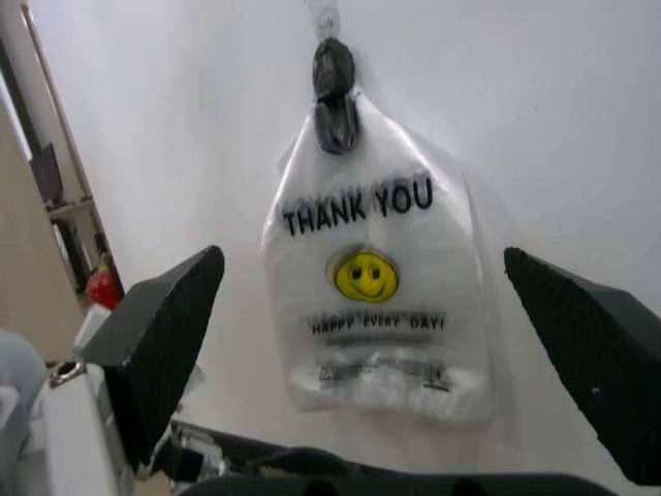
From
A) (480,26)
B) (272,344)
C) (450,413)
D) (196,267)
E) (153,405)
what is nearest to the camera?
(153,405)

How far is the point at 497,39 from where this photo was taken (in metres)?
0.389

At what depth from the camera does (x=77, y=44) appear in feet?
2.499

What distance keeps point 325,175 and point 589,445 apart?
0.459m

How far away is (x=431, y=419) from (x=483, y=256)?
9.31 inches

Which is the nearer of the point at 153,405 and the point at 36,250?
the point at 153,405

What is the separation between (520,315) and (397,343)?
171mm

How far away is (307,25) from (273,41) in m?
0.065

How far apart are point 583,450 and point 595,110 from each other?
1.111 ft

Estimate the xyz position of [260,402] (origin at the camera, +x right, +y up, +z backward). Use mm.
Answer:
(-154, -263, -766)

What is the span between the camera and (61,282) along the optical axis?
1.874 m

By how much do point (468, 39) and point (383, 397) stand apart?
0.397 m

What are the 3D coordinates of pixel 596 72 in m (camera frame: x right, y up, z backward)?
(0.285, 0.140, -0.355)

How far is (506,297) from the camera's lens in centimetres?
45.3

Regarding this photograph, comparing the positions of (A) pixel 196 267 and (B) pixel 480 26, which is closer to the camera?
(A) pixel 196 267

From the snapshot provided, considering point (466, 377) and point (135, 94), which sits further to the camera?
point (135, 94)

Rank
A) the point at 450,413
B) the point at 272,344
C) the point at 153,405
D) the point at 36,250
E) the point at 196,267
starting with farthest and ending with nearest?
1. the point at 36,250
2. the point at 272,344
3. the point at 450,413
4. the point at 196,267
5. the point at 153,405

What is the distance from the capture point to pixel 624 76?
345mm

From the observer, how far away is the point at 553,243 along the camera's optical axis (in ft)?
1.352

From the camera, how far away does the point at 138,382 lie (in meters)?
0.072

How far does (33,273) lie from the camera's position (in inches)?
69.62

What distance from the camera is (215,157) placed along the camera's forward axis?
0.650m

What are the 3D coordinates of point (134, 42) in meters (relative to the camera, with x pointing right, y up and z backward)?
(-0.392, 0.312, -0.674)
